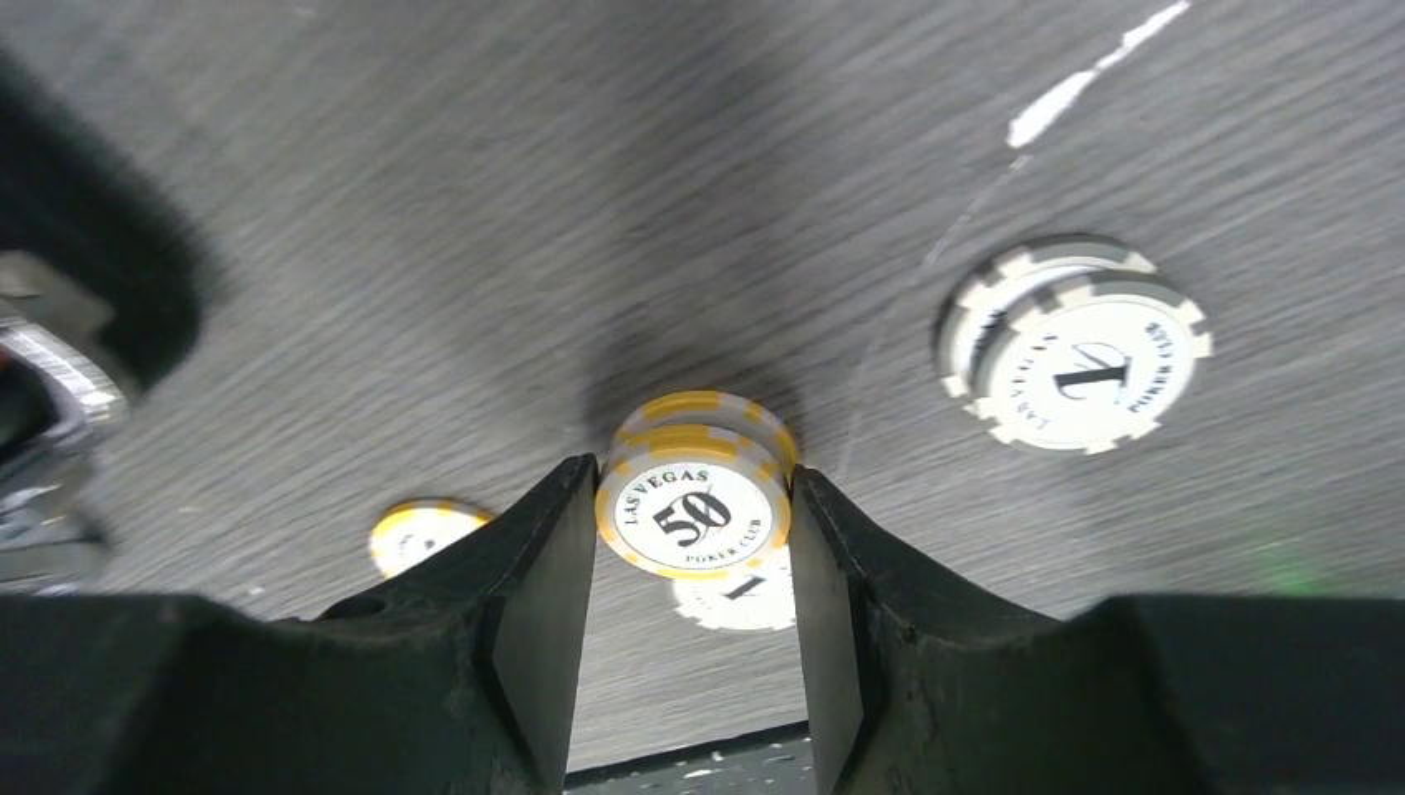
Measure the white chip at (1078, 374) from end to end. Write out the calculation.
Physical span ~ 3.7 cm
Endpoints: (1031, 444), (1147, 276)
Span in the image = sqrt((1147 - 1031)**2 + (444 - 276)**2) = 204 px
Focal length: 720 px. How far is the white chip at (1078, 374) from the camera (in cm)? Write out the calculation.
Depth = focal length * physical span / span in the image = 720 * 3.7 / 204 = 13.1 cm
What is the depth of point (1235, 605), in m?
0.03
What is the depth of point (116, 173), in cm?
12.1
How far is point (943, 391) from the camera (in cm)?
14.0
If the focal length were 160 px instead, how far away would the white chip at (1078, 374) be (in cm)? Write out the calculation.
Depth = focal length * physical span / span in the image = 160 * 3.7 / 204 = 2.9 cm
